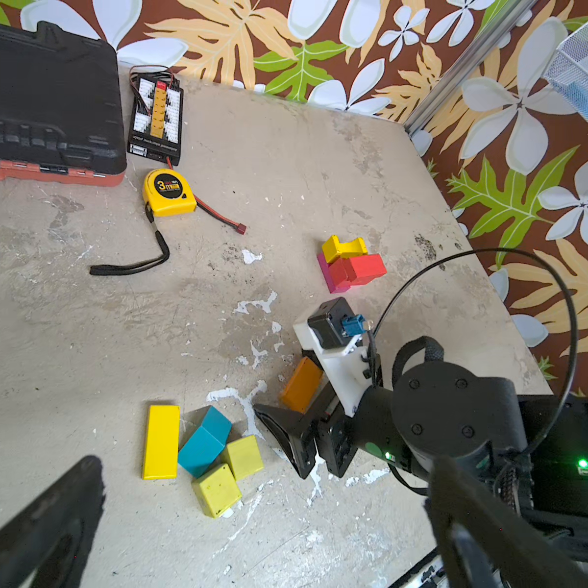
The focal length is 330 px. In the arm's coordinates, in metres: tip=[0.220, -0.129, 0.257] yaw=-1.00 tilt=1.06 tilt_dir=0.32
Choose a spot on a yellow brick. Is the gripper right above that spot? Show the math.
Yellow brick: at (161, 440)
Going straight down, the gripper lands at: (144, 496)
Gap right in the image ~ 0.005 m
Gap up in the image ~ 0.041 m
Image right, in the arm's axes = (cos(yaw), sin(yaw)) = (cos(-1.00), sin(-1.00)) = (0.540, -0.841)
Image up, in the arm's axes = (-sin(yaw), cos(yaw)) = (0.841, 0.540)
Move = gap right * image right + gap up * image up = 0.005 * (0.540, -0.841) + 0.041 * (0.841, 0.540) = (0.037, 0.018) m
New position = tip + move = (0.220, -0.129) + (0.037, 0.018) = (0.257, -0.111) m
Distance to move = sqrt(0.037**2 + 0.018**2) = 0.041 m
Lined up (within 0.02 m)? 0.041 >= 0.02, so no
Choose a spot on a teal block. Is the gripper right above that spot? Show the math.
Teal block: at (204, 442)
Going straight down, the gripper lands at: (144, 496)
Gap right in the image ~ 0.043 m
Gap up in the image ~ 0.040 m
Image right, in the arm's axes = (cos(yaw), sin(yaw)) = (cos(-1.00), sin(-1.00)) = (0.540, -0.841)
Image up, in the arm's axes = (-sin(yaw), cos(yaw)) = (0.841, 0.540)
Move = gap right * image right + gap up * image up = 0.043 * (0.540, -0.841) + 0.040 * (0.841, 0.540) = (0.057, -0.015) m
New position = tip + move = (0.220, -0.129) + (0.057, -0.015) = (0.277, -0.144) m
Distance to move = sqrt(0.057**2 + (-0.015)**2) = 0.059 m
Lined up (within 0.02 m)? 0.059 >= 0.02, so no
